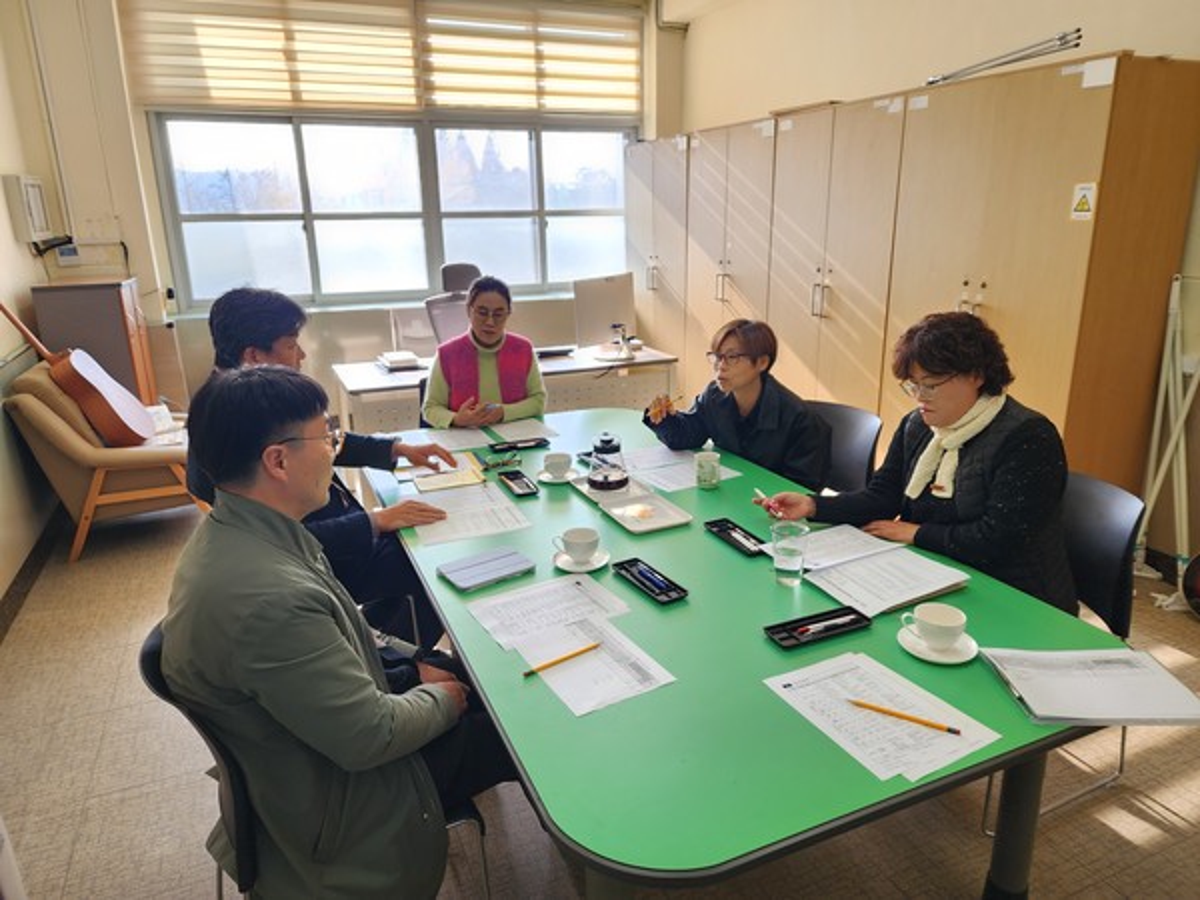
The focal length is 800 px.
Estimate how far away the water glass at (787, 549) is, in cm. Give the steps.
Edges: (791, 521), (784, 585)
Physical size ≈ 14.7 cm
Size in pixels = √((791 - 784)² + (585 - 521)²) = 64 px
Depth = focal length · physical size / size in pixels = 800 · 14.7 / 64 = 183.8 cm
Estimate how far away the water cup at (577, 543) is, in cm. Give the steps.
Edges: (559, 540), (600, 540)
Physical size ≈ 9.8 cm
Size in pixels = 600 - 559 = 41 px
Depth = focal length · physical size / size in pixels = 800 · 9.8 / 41 = 191.2 cm
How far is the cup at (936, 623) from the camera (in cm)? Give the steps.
Edges: (904, 620), (967, 620)
Physical size ≈ 12.1 cm
Size in pixels = 967 - 904 = 63 px
Depth = focal length · physical size / size in pixels = 800 · 12.1 / 63 = 153.7 cm
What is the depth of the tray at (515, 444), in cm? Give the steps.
Edges: (488, 447), (549, 442)
Physical size ≈ 22.3 cm
Size in pixels = √((549 - 488)² + (447 - 442)²) = 61 px
Depth = focal length · physical size / size in pixels = 800 · 22.3 / 61 = 292.5 cm
